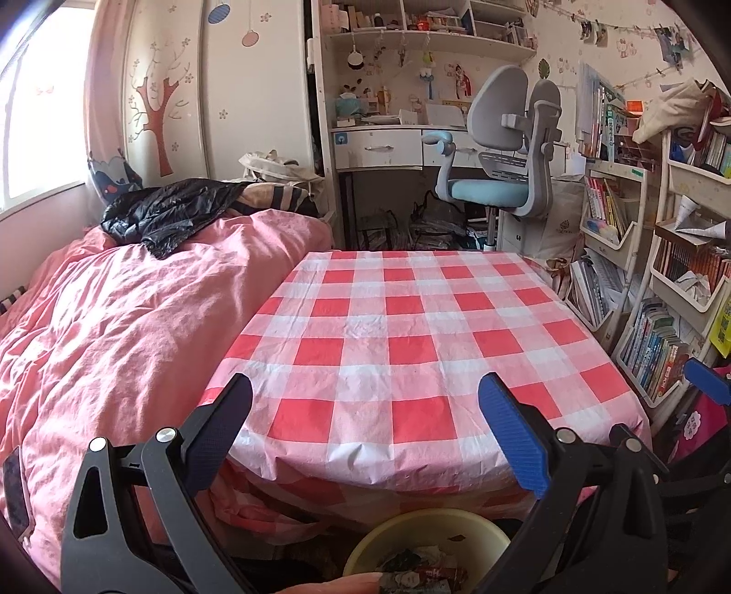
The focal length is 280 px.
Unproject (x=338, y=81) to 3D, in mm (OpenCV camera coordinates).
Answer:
(-146, -1242, 1266)

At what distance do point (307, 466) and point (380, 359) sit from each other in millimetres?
153

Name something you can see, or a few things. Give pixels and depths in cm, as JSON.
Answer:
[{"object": "black jacket", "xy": [169, 214], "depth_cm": 72.7}]

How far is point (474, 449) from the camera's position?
19.9cm

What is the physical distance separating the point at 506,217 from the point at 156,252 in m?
1.47

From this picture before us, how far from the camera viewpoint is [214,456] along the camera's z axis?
0.07 m

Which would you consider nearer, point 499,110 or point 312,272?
point 312,272

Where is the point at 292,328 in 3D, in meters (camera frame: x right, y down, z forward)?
(-0.100, 0.043, 0.386)

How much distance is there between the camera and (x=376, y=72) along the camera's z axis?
134.4 centimetres

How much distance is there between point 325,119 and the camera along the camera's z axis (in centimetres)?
104.2

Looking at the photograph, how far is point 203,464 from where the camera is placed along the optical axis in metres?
0.06

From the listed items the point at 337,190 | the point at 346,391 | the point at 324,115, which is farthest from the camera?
the point at 337,190

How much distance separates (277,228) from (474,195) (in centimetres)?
62.3

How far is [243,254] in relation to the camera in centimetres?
54.0

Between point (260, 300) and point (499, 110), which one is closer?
point (260, 300)

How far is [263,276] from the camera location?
19.92 inches

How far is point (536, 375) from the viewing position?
0.871 feet

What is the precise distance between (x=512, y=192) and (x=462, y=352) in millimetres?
689
